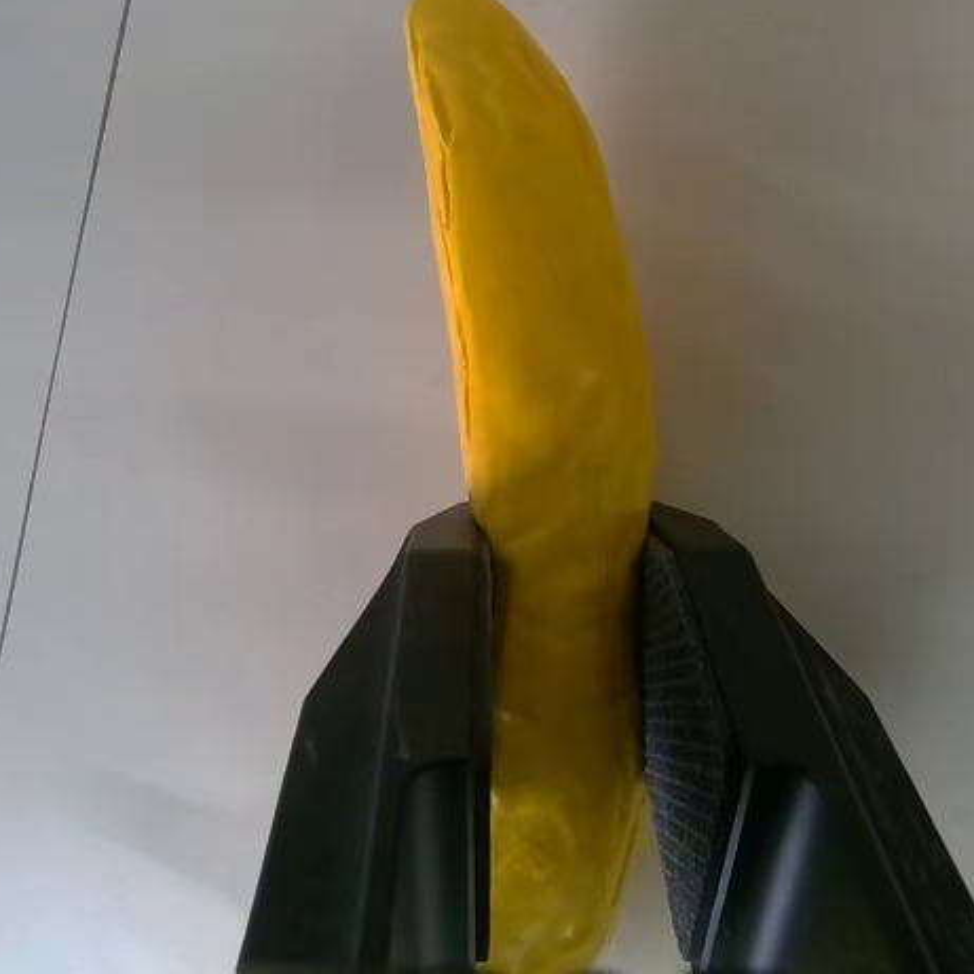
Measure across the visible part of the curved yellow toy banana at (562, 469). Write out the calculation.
Physical size: about 1.8 cm
Edge pixels: (465, 478), (652, 461)
Size in pixels = sqrt((652 - 465)^2 + (478 - 461)^2) = 188 px
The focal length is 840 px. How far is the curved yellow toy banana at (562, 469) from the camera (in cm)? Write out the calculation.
Distance = focal length * physical size / size in pixels = 840 * 1.8 / 188 = 8.0 cm
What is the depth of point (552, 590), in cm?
8.1
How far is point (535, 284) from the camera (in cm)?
7.9
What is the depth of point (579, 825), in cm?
8.5
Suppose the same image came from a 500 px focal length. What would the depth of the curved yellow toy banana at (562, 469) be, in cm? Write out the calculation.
Distance = focal length * physical size / size in pixels = 500 * 1.8 / 188 = 4.8 cm
